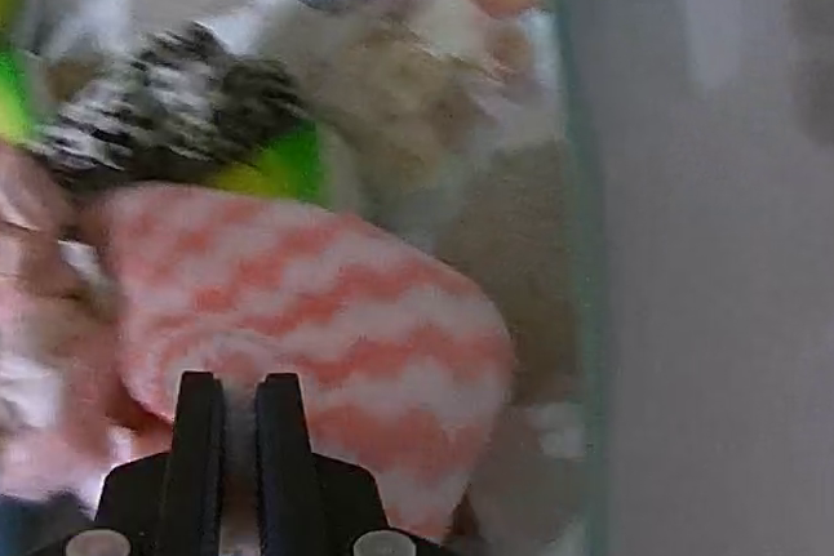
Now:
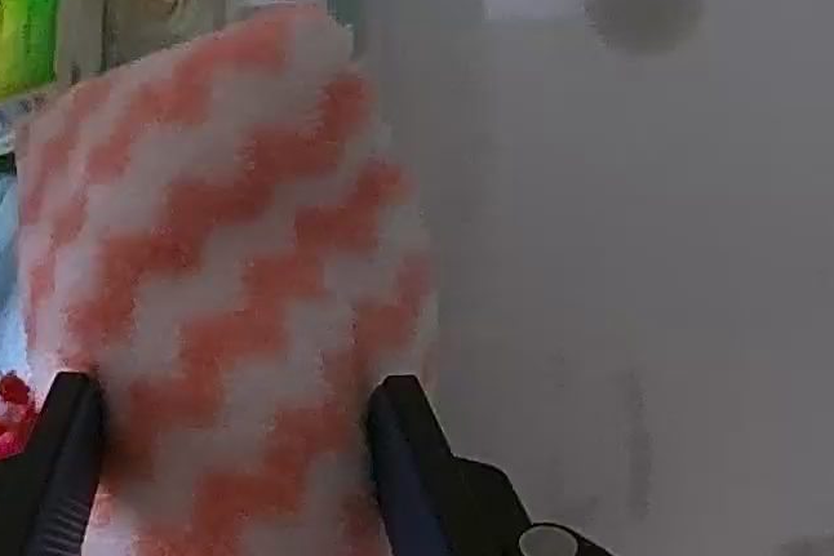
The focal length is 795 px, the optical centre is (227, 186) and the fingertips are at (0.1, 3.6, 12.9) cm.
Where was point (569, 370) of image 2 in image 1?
[811, 460]
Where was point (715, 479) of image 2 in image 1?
out of view
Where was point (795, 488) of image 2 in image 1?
out of view
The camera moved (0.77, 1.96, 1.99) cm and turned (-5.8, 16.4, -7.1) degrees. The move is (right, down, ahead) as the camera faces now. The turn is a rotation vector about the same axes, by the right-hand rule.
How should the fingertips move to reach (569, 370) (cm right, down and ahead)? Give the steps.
Match in image 1: (811, 460)
Lens distortion: too large to triangulate
Depth ≈ 14.6 cm
Right of the camera ≈ 6.9 cm
Down from the camera ≈ 3.7 cm
From the fingertips = (right, down, depth) - fingertips = (6.9, 3.7, 14.6) - (0.1, 3.6, 12.9) = (6.8, 0.1, 1.7) cm
Between the fingers? no
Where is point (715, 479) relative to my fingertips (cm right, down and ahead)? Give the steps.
Match in image 1: out of view, so can't triangulate
Depth ≈ 13.1 cm
Right of the camera ≈ 9.9 cm
Down from the camera ≈ 5.9 cm
From the fingertips = (right, down, depth) - fingertips = (9.9, 5.9, 13.1) - (0.1, 3.6, 12.9) = (9.8, 2.3, 0.2) cm
Between the fingers? no
